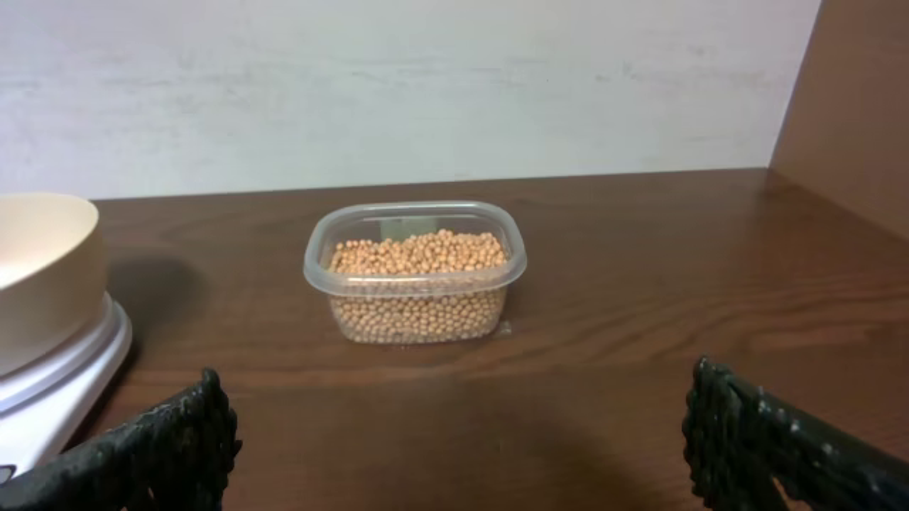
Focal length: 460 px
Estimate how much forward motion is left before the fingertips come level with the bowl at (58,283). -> 6.4 inches
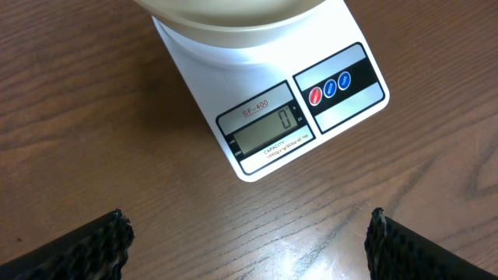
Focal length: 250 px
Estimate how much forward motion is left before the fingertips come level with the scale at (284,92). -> 5.4 inches
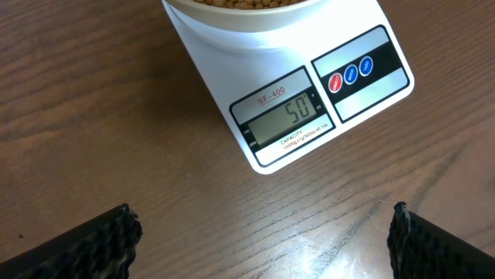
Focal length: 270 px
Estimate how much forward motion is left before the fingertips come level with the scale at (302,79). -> 5.5 inches
